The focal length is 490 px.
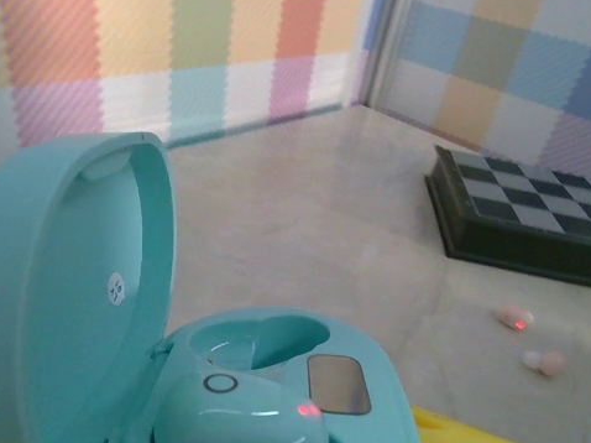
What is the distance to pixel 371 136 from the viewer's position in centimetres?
70.7

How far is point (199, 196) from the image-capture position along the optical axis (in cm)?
47.6

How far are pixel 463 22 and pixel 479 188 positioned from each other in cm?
38.2

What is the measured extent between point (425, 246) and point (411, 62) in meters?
0.475

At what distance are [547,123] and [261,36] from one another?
431mm

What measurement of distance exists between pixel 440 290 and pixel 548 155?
1.447 feet

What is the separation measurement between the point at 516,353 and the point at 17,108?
46.9cm

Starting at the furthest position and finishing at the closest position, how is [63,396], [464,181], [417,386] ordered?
[464,181]
[417,386]
[63,396]

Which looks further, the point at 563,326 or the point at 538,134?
the point at 538,134

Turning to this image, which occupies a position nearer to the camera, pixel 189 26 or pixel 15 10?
pixel 15 10

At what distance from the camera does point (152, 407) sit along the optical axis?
64mm

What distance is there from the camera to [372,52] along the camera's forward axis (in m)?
0.843

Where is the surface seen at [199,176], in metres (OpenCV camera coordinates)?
(-0.102, -0.047, 0.513)

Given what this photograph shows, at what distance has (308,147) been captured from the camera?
630 mm

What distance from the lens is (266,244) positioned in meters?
0.424

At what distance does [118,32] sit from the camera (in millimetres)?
480

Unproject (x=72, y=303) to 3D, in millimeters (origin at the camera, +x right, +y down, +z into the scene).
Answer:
(-33, 12, 69)

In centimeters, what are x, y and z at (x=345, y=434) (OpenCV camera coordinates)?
(0.6, 2.7, 6.1)

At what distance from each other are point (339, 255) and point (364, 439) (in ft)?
1.215

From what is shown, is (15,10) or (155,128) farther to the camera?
(155,128)

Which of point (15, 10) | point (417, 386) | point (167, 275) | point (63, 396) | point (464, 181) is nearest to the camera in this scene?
point (63, 396)

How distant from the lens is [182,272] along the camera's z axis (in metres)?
0.368

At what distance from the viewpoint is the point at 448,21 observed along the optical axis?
783mm
